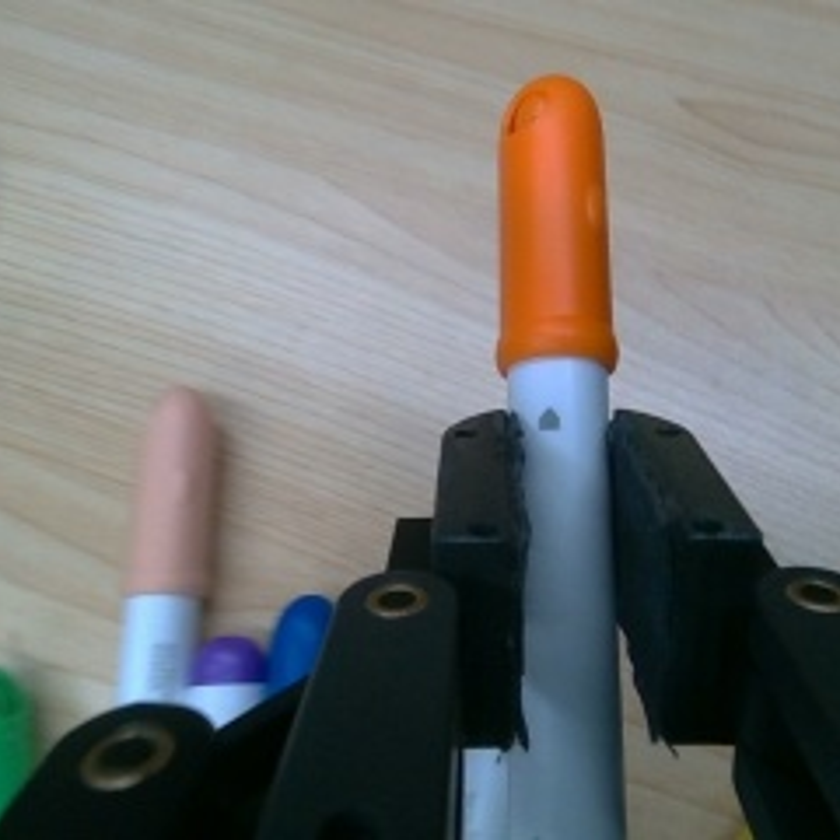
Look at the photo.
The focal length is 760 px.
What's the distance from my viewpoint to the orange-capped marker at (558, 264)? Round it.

11 centimetres

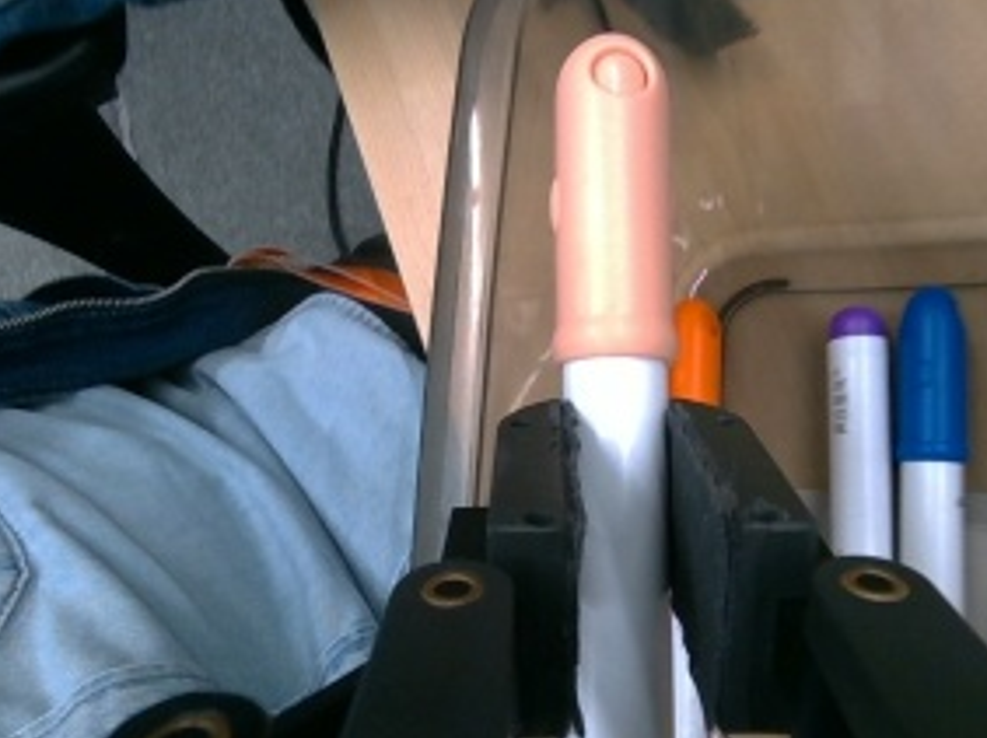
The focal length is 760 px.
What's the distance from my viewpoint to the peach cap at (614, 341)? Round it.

10 centimetres

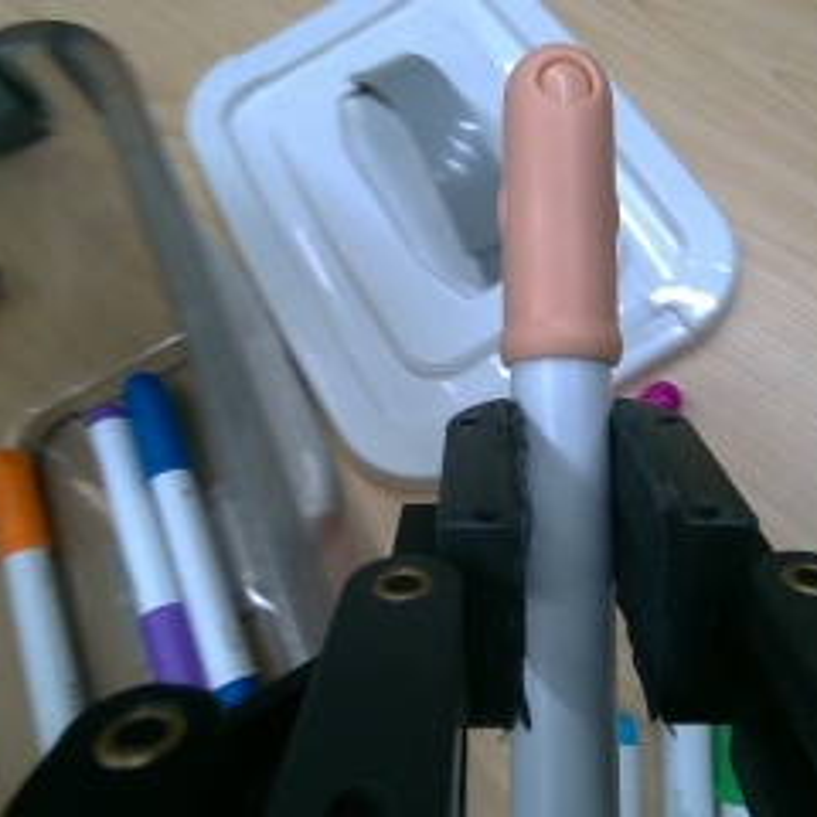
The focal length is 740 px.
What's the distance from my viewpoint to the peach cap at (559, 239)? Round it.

10 centimetres

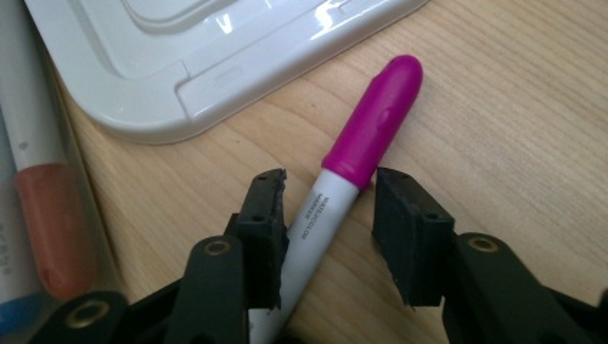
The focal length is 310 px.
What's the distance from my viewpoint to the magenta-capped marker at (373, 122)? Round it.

9 centimetres

